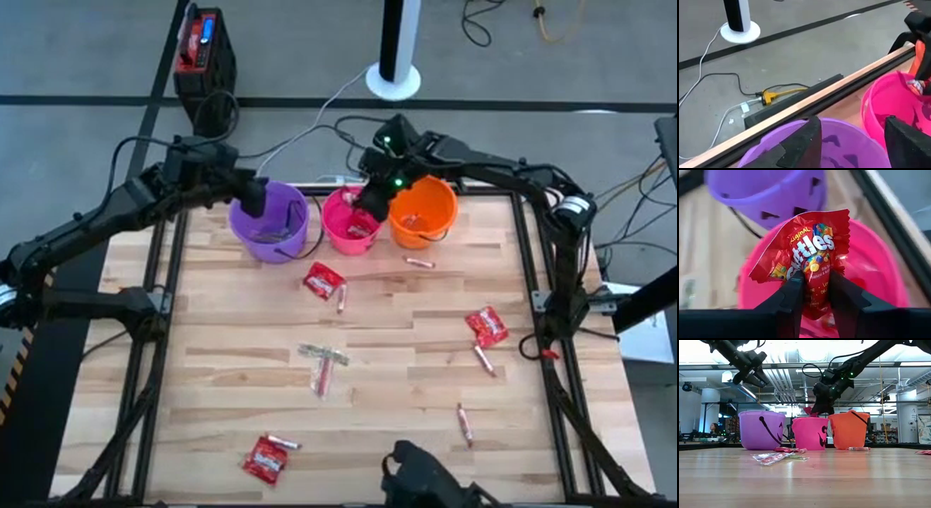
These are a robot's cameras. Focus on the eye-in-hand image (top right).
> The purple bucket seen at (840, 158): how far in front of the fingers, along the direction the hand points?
15.4cm
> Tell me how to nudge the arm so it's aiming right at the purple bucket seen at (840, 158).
left: 0.4cm / down: 14.3cm
